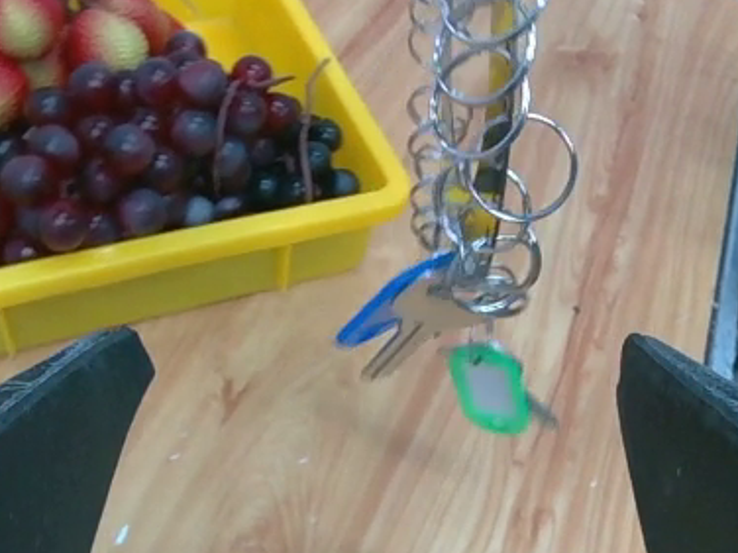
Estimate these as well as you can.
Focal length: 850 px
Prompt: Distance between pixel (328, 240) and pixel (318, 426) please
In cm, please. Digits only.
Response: 8.7

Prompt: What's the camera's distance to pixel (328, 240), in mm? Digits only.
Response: 402

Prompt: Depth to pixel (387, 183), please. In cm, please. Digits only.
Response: 39.4

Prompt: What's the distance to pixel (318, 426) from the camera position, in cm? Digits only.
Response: 37.8

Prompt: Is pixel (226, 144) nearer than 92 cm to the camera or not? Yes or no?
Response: yes

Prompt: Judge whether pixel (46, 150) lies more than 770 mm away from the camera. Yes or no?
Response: no

